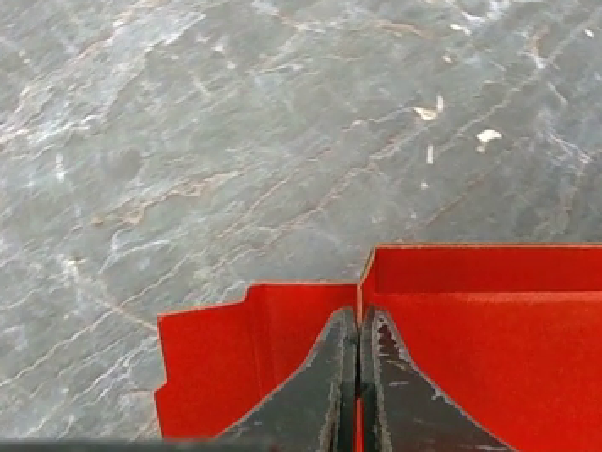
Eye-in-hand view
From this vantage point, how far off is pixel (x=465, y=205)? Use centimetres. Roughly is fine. 24 centimetres
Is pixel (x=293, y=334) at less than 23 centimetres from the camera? yes
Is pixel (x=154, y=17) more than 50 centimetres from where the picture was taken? no
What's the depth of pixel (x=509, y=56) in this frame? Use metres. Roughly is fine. 0.26 metres
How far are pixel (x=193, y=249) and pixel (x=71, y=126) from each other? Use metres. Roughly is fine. 0.08 metres
